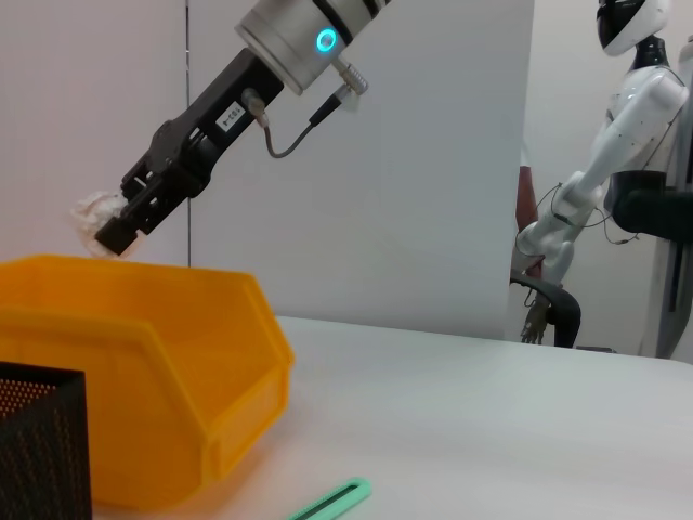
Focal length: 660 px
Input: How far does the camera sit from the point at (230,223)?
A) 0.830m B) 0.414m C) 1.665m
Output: A
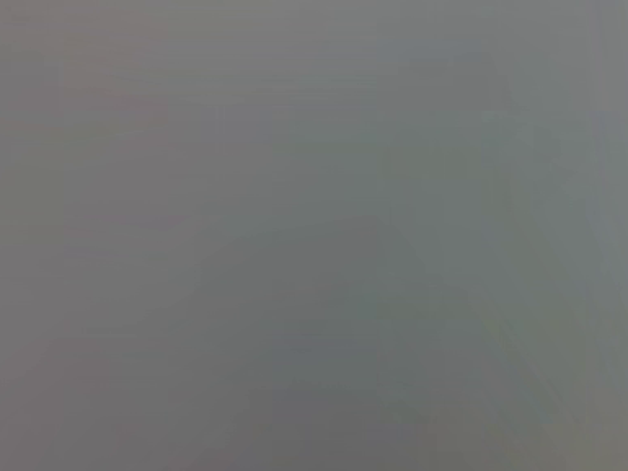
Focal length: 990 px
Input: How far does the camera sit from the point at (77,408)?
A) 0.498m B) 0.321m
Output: B
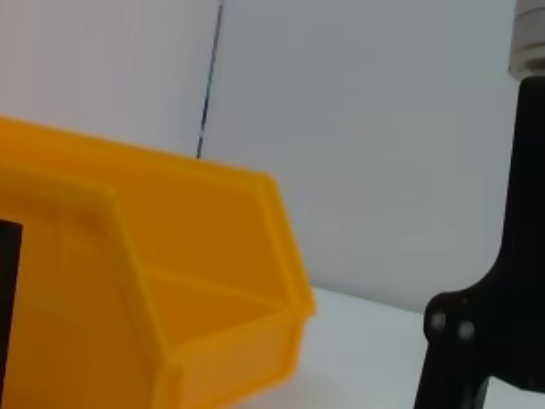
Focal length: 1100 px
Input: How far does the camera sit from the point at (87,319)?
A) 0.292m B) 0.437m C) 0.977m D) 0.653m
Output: B
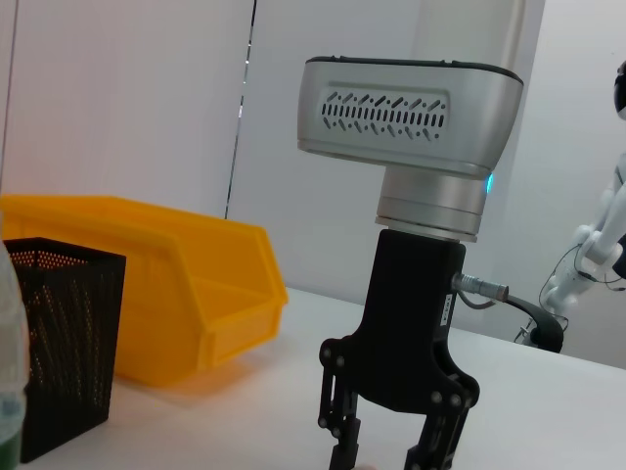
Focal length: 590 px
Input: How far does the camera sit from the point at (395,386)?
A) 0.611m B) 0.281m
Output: B
